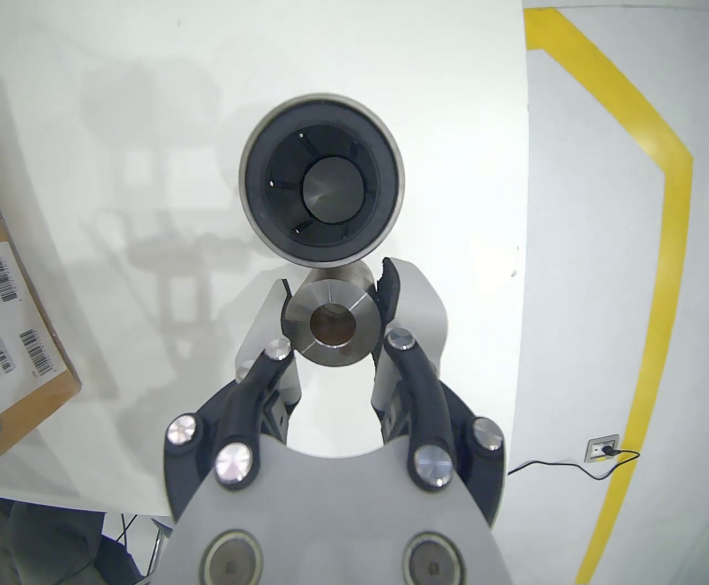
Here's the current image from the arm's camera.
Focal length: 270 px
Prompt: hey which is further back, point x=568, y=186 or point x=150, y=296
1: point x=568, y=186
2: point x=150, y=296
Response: 1

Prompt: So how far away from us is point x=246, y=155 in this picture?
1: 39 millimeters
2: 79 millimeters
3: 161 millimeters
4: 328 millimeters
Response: 2

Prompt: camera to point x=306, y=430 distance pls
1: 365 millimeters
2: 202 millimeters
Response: 2

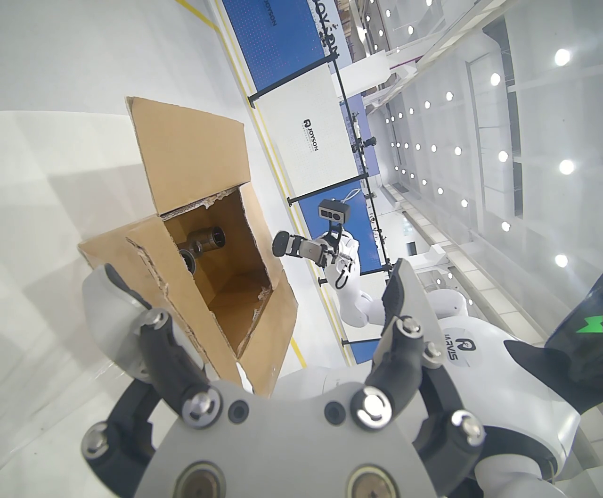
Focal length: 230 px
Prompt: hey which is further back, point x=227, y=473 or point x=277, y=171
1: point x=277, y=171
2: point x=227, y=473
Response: 1

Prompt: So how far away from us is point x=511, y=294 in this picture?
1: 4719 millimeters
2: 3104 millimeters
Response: 1

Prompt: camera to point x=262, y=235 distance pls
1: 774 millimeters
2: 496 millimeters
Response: 2

